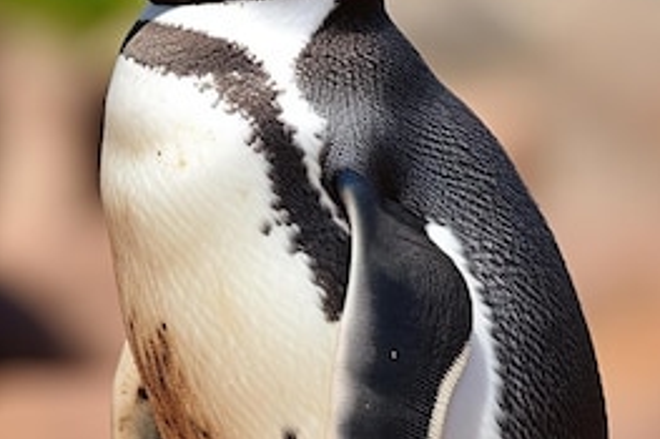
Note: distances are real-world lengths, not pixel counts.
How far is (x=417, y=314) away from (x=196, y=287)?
0.49 meters

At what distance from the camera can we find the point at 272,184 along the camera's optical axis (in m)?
8.31

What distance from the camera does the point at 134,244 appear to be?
858 centimetres

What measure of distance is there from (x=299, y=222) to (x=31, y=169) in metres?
25.4

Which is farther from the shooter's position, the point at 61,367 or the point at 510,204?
the point at 61,367

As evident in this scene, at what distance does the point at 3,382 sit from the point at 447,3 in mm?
18356

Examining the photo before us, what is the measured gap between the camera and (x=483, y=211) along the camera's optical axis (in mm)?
8528

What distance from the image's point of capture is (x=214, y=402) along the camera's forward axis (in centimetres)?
852

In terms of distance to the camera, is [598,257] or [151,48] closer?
[151,48]

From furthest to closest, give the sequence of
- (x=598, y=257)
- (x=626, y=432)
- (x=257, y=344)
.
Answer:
(x=598, y=257), (x=626, y=432), (x=257, y=344)

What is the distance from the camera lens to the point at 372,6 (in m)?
8.78

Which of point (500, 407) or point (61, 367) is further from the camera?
point (61, 367)

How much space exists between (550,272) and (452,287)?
503 millimetres

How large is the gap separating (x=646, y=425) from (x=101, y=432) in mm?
2756

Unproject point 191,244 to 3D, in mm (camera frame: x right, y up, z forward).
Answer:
(-197, -36, 8421)

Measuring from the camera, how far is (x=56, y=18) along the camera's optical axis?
132ft

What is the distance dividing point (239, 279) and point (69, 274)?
19043 mm

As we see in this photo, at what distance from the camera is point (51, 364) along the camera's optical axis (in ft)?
82.9

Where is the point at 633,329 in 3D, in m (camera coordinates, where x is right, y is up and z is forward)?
(1.38, -0.50, 26.92)

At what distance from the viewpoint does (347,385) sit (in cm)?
799

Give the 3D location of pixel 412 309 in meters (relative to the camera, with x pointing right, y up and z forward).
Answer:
(0.11, -0.12, 8.05)

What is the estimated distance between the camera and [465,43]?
134 feet

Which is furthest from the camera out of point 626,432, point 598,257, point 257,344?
point 598,257
